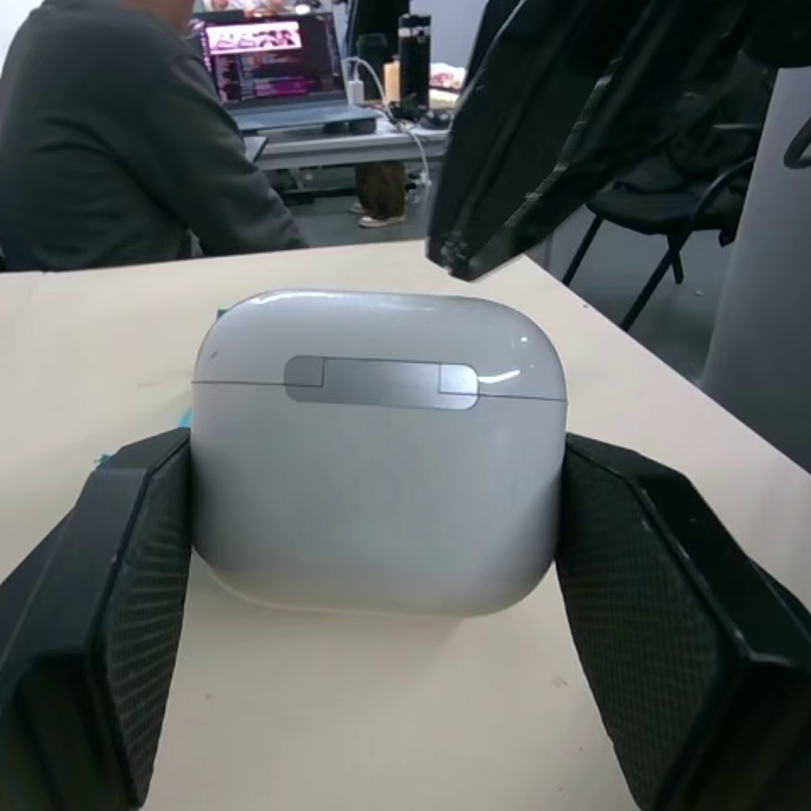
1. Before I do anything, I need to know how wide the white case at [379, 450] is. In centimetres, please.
5.0 cm
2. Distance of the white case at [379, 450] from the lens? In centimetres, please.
8.6 cm
